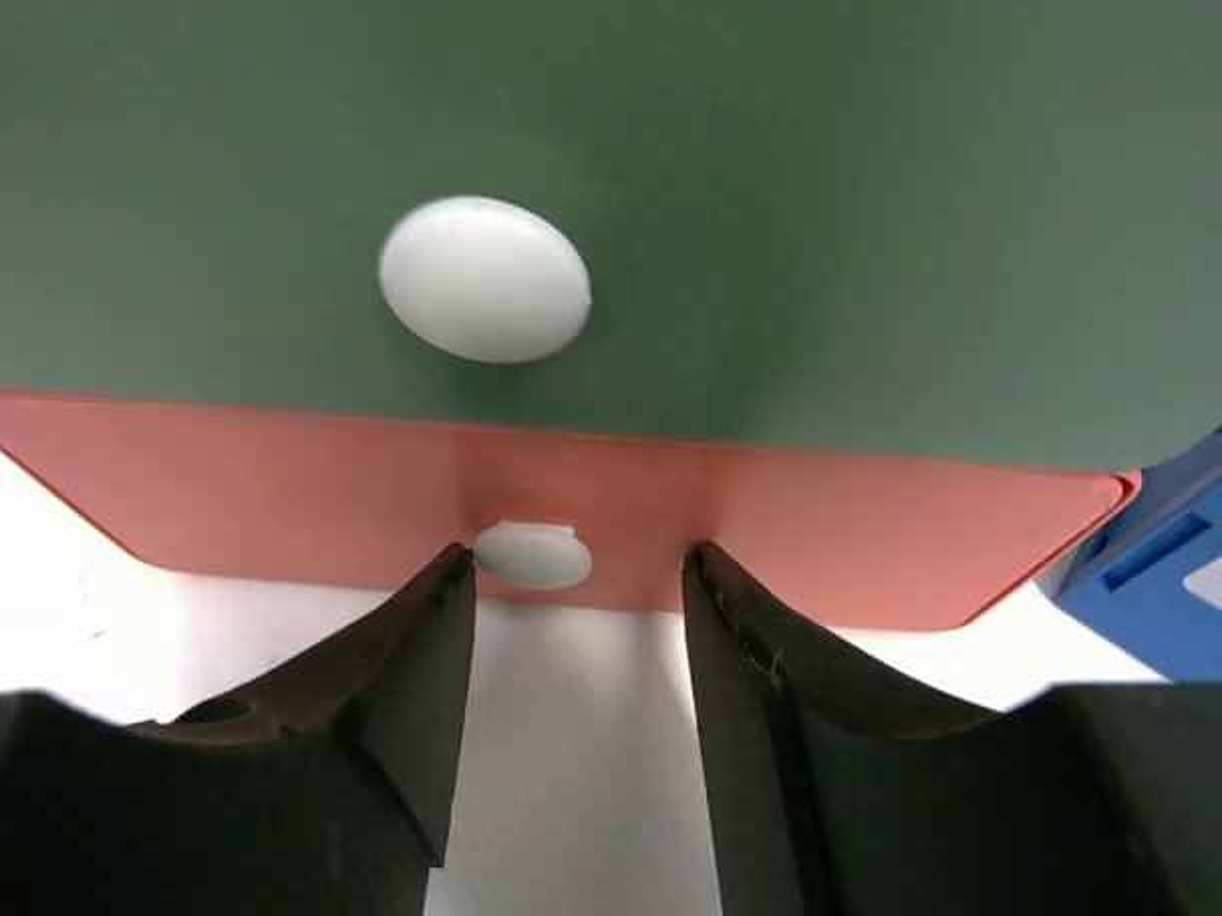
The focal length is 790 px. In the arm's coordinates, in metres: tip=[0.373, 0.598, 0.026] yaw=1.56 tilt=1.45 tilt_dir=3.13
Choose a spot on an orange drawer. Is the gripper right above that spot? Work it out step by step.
Orange drawer: pixel (236, 494)
Going straight down, the gripper lands at: (576, 562)
Gap right in the picture ≈ -0.060 m
Gap up in the picture ≈ 0.006 m
Picture right, in the arm's axes = (cos(yaw), sin(yaw)) = (cos(1.56), sin(1.56)) = (0.011, 1.000)
Picture up, in the arm's axes = (-sin(yaw), cos(yaw)) = (-1.000, 0.011)
Move = gap right × picture right + gap up × picture up = -0.060 × (0.011, 1.000) + 0.006 × (-1.000, 0.011) = (-0.007, -0.060) m
New position = tip + move = (0.373, 0.598) + (-0.007, -0.060) = (0.366, 0.538) m
Distance to move = √((-0.007)² + (-0.060)²) = 0.060 m
Lined up (within 0.02 m)? 0.060 ≥ 0.02, so no
